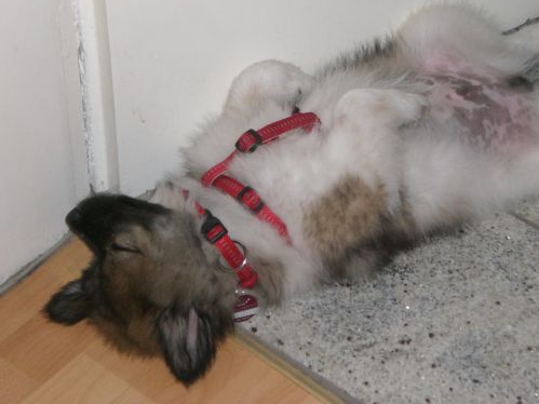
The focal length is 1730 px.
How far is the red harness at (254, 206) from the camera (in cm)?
166.2
